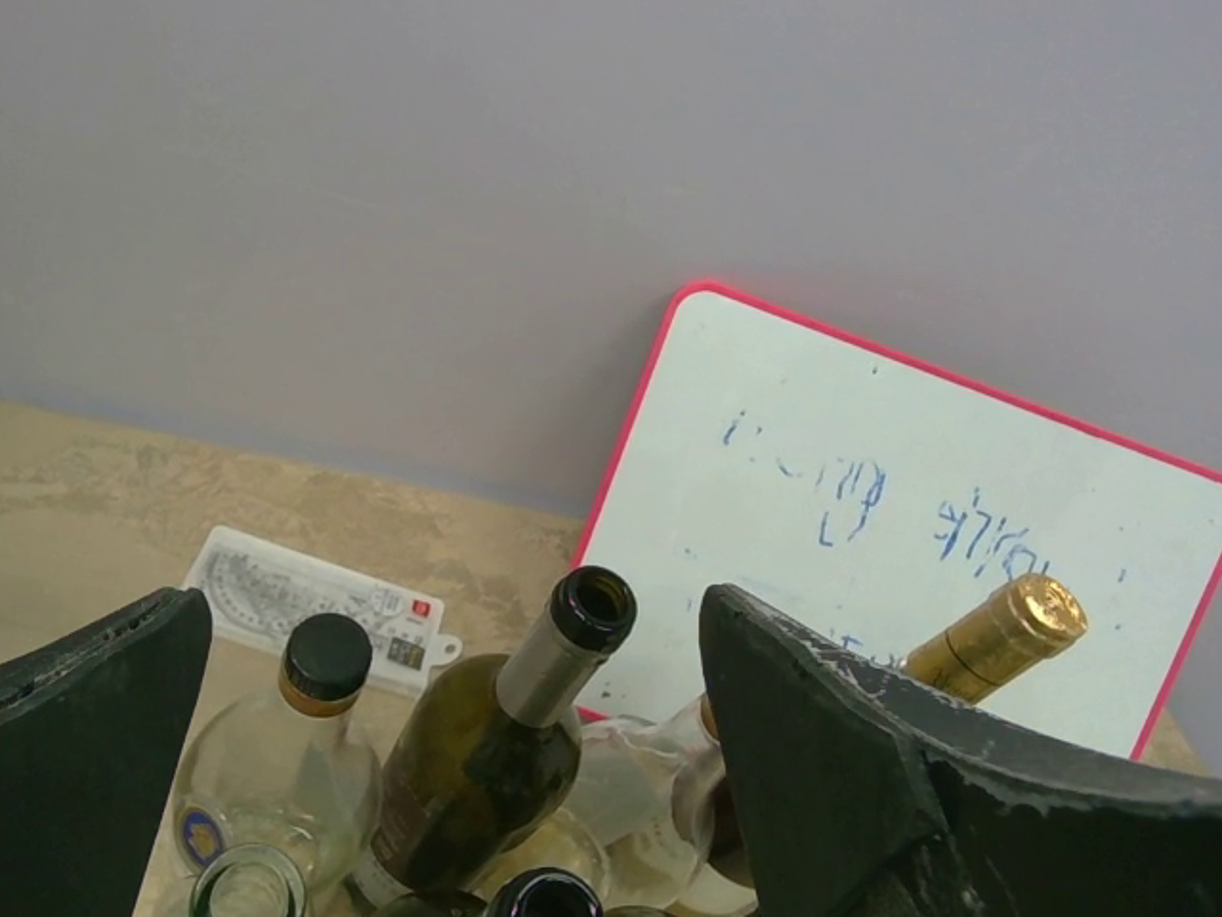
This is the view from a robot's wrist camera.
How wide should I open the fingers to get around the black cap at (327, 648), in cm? 2.8 centimeters.
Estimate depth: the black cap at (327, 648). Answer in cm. 26.8 centimeters.
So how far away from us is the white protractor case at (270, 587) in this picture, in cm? 56.5 centimeters.
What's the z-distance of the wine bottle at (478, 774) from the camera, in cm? 31.9 centimeters.
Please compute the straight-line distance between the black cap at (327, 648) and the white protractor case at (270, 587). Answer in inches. 12.4 inches.
